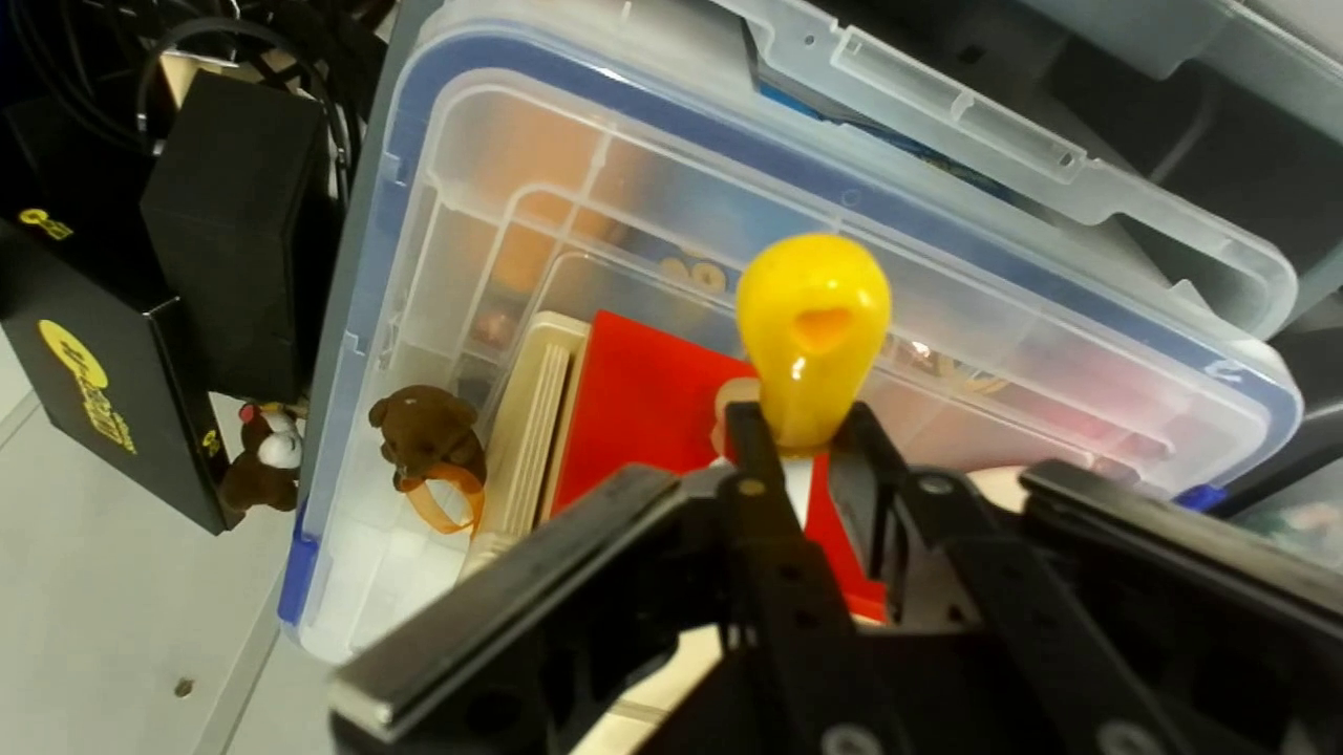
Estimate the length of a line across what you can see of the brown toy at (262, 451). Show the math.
True size ~ 6.3 cm
Edges: (257, 504), (267, 411)
Size in pixels = sqrt((267 - 257)**2 + (504 - 411)**2) = 94 px
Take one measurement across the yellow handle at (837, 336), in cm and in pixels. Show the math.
True size ~ 2.8 cm
Edges: (751, 360), (889, 322)
Size in pixels = sqrt((889 - 751)**2 + (360 - 322)**2) = 143 px
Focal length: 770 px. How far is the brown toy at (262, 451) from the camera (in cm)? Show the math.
Depth = focal length * true size / size in pixels = 770 * 6.3 / 94 = 51.6 cm
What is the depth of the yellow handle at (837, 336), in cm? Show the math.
Depth = focal length * true size / size in pixels = 770 * 2.8 / 143 = 15.1 cm
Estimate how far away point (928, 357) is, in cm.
30.3
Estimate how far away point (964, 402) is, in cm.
31.9
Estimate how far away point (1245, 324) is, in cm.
35.1
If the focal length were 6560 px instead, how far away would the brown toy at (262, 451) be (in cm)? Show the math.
Depth = focal length * true size / size in pixels = 6560 * 6.3 / 94 = 439.7 cm
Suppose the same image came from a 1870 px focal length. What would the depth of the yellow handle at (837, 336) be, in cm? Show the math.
Depth = focal length * true size / size in pixels = 1870 * 2.8 / 143 = 36.6 cm
